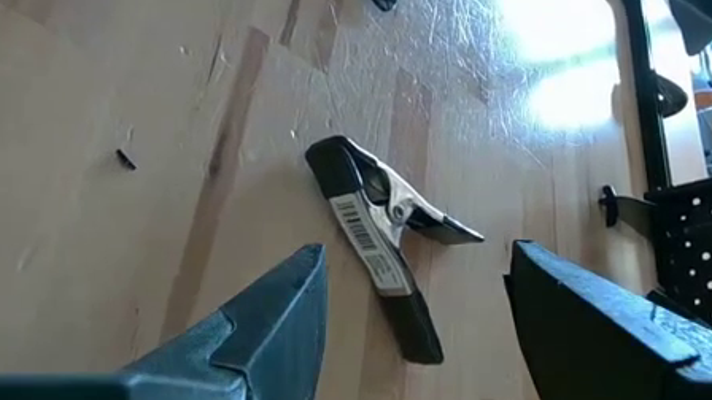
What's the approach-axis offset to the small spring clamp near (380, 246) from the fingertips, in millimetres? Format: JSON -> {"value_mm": 93}
